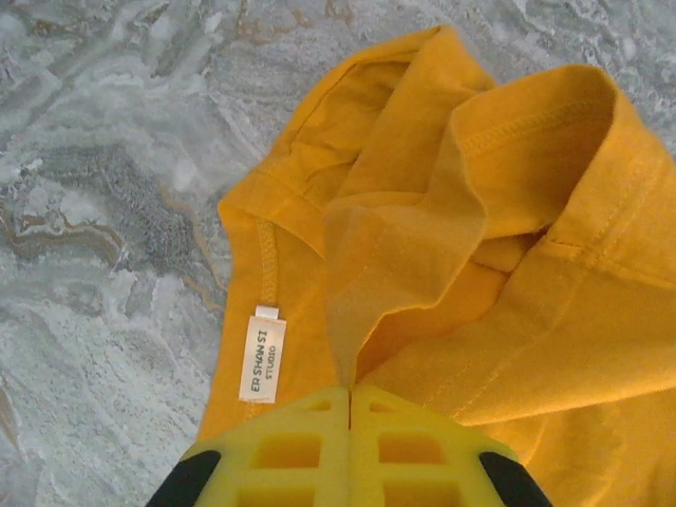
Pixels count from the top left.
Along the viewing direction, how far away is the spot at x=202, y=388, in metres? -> 0.195
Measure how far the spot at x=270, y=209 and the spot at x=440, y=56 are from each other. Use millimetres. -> 97
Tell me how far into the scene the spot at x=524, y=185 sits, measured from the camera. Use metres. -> 0.164
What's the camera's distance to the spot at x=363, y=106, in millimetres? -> 189
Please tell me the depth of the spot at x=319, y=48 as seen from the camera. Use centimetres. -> 19.7
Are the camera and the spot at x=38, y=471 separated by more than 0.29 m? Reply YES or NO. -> NO
